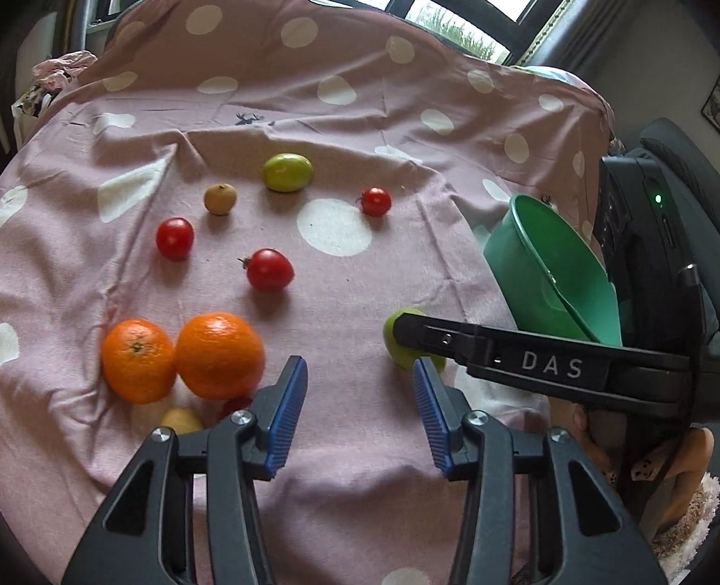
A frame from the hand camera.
Would you say the spot at (599, 193) or the spot at (296, 140) is farther from the camera? Tell me briefly.
The spot at (599, 193) is the more distant one.
Report the depth value at the green bowl. [inches] Tell me briefly. Not visible? Then just say "None".
Close to 6.7 inches.
Quick one: depth of the small brown fruit at (219, 199) (inches)? Tell me briefly. Not visible? Then just say "None".
7.4 inches or so.
Out of the spot at (428, 200) and the spot at (587, 351), which one is the farther away? Tell me briefly.
The spot at (428, 200) is further away.
